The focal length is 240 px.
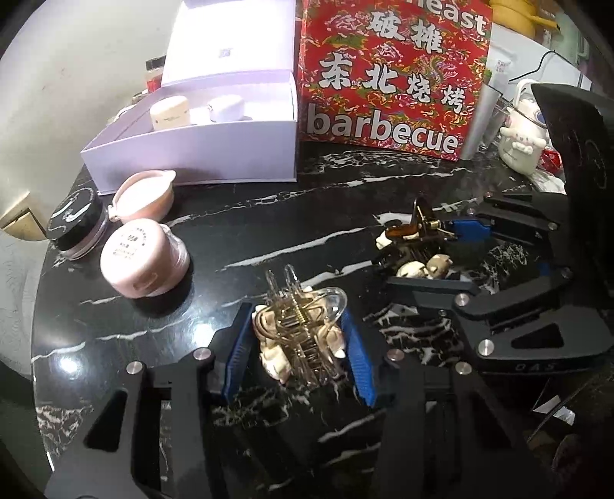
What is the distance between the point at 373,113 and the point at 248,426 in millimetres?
301

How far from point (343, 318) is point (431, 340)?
66 millimetres

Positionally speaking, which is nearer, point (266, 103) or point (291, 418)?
point (291, 418)

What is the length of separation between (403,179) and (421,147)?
0.084 meters

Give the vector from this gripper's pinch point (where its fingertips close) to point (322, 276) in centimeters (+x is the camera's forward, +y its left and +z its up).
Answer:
(1.8, -1.5, 1.6)

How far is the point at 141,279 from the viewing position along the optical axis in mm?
107

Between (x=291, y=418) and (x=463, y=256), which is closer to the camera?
(x=291, y=418)

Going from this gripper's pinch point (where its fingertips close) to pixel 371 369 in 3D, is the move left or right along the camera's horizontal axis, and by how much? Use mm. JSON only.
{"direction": "right", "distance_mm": 25}

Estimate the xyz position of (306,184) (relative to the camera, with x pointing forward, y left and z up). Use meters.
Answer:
(0.205, -0.006, 0.055)

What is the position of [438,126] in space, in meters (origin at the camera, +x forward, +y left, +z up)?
(0.236, -0.178, 0.154)

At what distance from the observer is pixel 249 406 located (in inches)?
3.86

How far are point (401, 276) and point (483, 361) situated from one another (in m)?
0.069

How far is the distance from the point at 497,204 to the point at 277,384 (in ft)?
0.608

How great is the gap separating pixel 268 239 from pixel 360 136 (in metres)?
0.179

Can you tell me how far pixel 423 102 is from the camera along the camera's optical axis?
0.710ft

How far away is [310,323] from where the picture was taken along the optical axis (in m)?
0.100

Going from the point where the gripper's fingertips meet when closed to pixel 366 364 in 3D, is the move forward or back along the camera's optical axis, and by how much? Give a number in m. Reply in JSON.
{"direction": "back", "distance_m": 0.056}

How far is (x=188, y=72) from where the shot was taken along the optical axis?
0.901 ft

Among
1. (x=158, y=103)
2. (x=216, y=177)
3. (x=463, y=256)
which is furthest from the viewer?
(x=158, y=103)

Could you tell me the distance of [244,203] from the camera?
7.34 inches

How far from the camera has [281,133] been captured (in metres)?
0.168

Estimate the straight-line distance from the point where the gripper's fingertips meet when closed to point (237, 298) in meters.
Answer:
0.037

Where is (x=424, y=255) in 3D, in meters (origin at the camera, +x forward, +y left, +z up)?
(0.124, -0.073, -0.006)

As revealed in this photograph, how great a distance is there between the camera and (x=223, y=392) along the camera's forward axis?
2.46 inches

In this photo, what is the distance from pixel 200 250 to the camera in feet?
0.510

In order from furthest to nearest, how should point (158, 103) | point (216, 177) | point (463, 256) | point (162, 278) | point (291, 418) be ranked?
1. point (158, 103)
2. point (216, 177)
3. point (463, 256)
4. point (162, 278)
5. point (291, 418)
